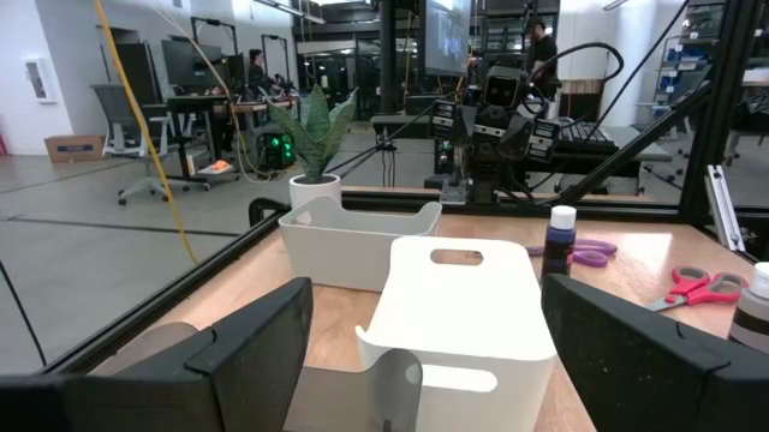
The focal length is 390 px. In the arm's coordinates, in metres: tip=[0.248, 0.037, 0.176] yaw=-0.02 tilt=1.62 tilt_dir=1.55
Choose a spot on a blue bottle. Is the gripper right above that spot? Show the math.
Blue bottle: pixel (561, 233)
Going straight down, the gripper lands: below the image
Error right in the image ≈ 0.182 m
Error up in the image ≈ 0.315 m
Image right, in the arm's axes = (cos(yaw), sin(yaw)) = (cos(-0.02), sin(-0.02)) = (1.000, -0.020)
Image up, in the arm's axes = (-sin(yaw), cos(yaw)) = (0.020, 1.000)
Move = error right × image right + error up × image up = 0.182 × (1.000, -0.020) + 0.315 × (0.020, 1.000) = (0.188, 0.311) m
Target = tip + move = (0.248, 0.037) + (0.188, 0.311) = (0.436, 0.348) m
Distance to move = √(0.188² + 0.311²) = 0.363 m
Lined up (within 0.02 m)? 0.363 ≥ 0.02, so no
